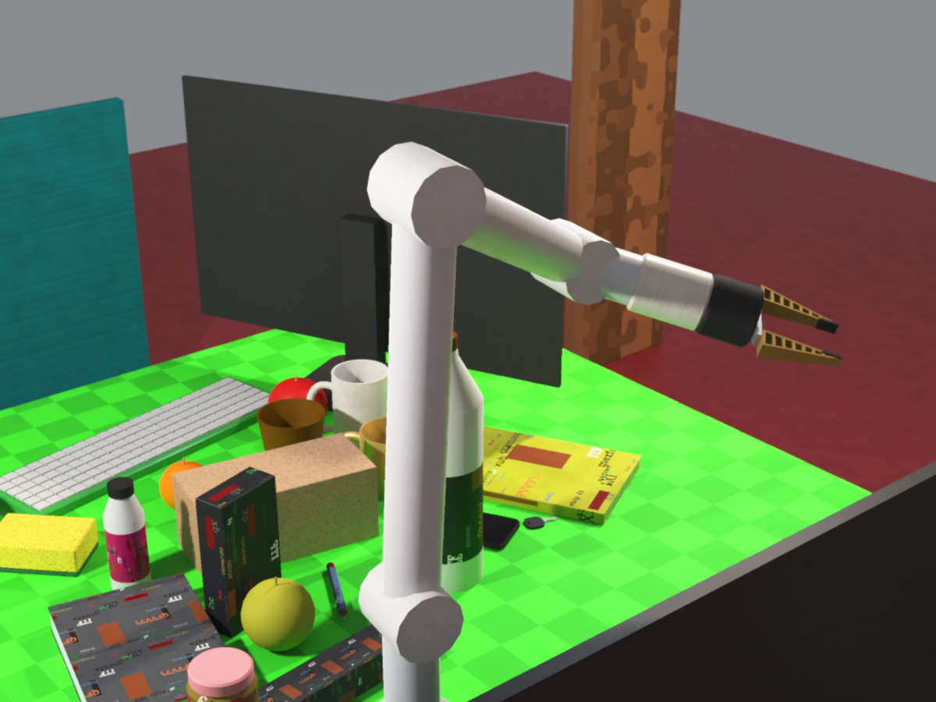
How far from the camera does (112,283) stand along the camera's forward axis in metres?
3.97

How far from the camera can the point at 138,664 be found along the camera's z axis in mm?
1552

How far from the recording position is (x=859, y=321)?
4.82m

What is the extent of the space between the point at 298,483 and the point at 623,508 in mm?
430

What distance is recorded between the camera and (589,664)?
56.16 inches

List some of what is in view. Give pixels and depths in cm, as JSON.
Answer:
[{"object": "bottle", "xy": [125, 535], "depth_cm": 169.4}, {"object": "monitor", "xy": [325, 232], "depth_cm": 214.1}]

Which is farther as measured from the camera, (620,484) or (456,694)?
(620,484)

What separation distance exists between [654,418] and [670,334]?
103.61 inches

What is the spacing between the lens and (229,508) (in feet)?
5.20

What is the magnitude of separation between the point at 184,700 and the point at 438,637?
11.73 inches

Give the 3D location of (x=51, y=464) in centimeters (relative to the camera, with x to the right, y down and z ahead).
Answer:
(-55.8, 15.2, 197.7)

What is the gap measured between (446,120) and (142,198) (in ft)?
13.87

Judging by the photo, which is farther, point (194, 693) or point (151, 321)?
point (151, 321)

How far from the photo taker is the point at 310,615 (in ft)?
5.27

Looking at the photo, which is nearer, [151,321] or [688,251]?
[151,321]

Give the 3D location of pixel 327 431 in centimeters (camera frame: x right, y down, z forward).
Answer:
(-19.4, 11.2, 204.5)

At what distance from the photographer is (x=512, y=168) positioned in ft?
6.44

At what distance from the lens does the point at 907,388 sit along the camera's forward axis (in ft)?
14.32
